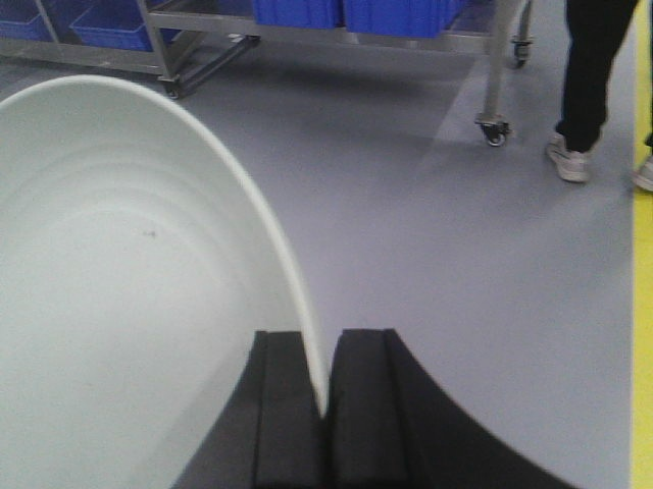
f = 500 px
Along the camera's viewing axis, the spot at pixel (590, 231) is 146.7 centimetres out.
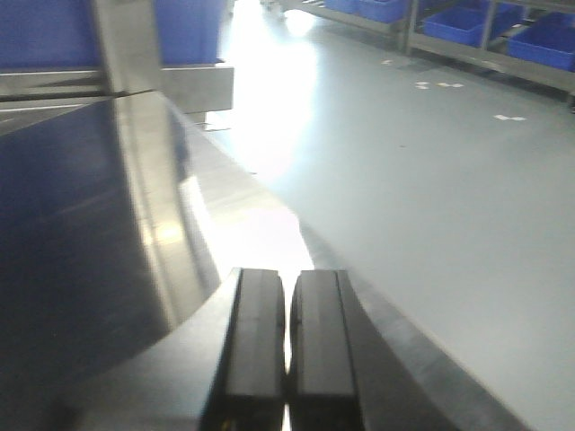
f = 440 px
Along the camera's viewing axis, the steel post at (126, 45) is 56.8 centimetres out.
